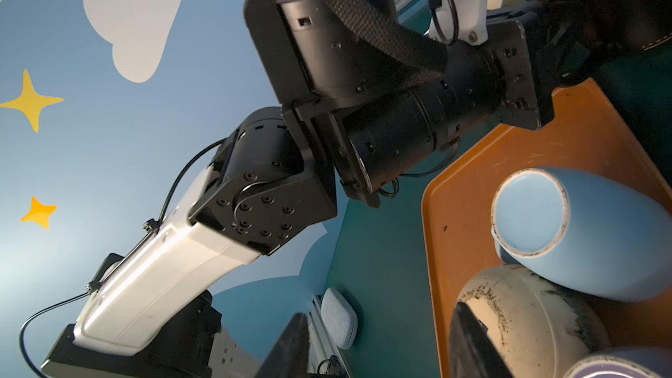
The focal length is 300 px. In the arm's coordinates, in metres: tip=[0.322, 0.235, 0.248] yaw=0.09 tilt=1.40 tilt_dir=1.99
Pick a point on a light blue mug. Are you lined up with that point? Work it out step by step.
Light blue mug: at (585, 230)
Spot straight below the gripper: (623, 365)
Gap right in the picture ≈ 0.017 m (as if seen from straight overhead; perspective puts the point's pixel left of the landing spot)
Gap up in the picture ≈ 0.061 m
Picture right, in the arm's axes = (cos(yaw), sin(yaw)) = (cos(0.09), sin(0.09)) = (0.996, 0.090)
Picture up, in the arm's axes = (-sin(yaw), cos(yaw)) = (-0.090, 0.996)
Move = gap right × picture right + gap up × picture up = 0.017 × (0.996, 0.090) + 0.061 × (-0.090, 0.996) = (0.011, 0.062) m
Goal = tip + move = (0.322, 0.235) + (0.011, 0.062) = (0.333, 0.297) m
Length of the move = √(0.011² + 0.062²) = 0.063 m
Lined up (within 0.02 m)? 0.063 ≥ 0.02, so no
